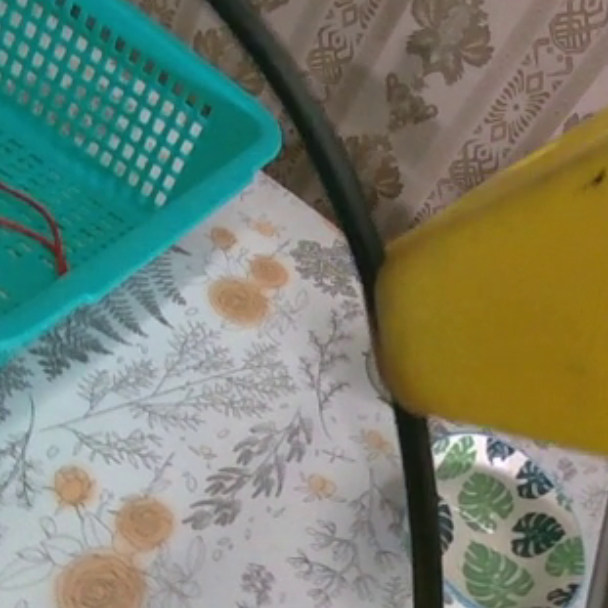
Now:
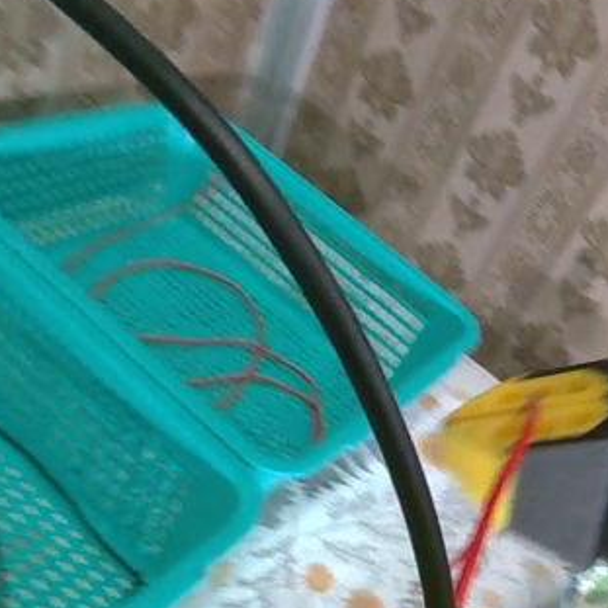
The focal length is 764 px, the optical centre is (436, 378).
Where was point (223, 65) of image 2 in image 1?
out of view
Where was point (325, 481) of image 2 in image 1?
[77, 351]
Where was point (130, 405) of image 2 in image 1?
out of view
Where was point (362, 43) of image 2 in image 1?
out of view
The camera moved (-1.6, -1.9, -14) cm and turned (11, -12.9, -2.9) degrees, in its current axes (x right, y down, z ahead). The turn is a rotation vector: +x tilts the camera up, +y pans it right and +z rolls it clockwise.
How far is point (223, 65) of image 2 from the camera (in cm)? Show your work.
In image 1: out of view, so can't triangulate
Estimated depth ≈ 76.0 cm
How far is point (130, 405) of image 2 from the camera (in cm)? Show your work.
In image 1: out of view, so can't triangulate
Estimated depth ≈ 44.9 cm
